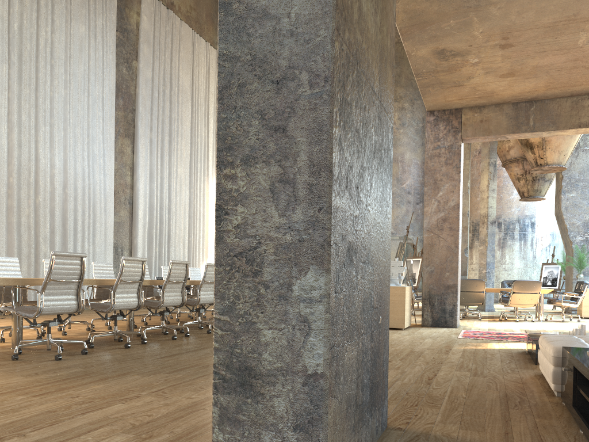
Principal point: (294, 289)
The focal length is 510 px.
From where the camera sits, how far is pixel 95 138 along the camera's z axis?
479 inches

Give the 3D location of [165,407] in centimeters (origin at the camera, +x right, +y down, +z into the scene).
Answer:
(-79, 72, 308)

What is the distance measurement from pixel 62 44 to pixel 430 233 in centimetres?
904

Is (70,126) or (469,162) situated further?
(469,162)

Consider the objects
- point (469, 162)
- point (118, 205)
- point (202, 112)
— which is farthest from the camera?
point (202, 112)

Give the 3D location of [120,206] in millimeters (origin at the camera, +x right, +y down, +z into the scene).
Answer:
(-4578, -2184, 13300)

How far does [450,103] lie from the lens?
8.61 m

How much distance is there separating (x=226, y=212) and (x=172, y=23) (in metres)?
15.6

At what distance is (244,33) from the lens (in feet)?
5.89

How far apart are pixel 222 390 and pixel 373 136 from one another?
1.29 meters

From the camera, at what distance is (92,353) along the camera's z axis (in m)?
5.19

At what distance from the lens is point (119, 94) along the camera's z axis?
43.2ft

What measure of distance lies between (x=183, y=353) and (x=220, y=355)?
3594 millimetres

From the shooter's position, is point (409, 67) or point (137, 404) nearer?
point (137, 404)

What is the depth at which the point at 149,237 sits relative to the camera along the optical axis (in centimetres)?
1424

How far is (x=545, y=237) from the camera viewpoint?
21002mm

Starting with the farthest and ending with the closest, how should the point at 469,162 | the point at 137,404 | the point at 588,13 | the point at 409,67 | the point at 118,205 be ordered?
the point at 409,67, the point at 469,162, the point at 118,205, the point at 588,13, the point at 137,404

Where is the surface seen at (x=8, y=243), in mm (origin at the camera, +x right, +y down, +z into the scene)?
(-5685, -909, 10063)

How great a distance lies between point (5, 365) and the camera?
14.5 feet

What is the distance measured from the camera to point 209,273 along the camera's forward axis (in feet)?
24.2

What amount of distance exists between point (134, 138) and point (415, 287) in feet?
28.6

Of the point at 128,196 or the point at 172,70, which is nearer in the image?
the point at 128,196

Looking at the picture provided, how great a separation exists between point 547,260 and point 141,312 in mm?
13301
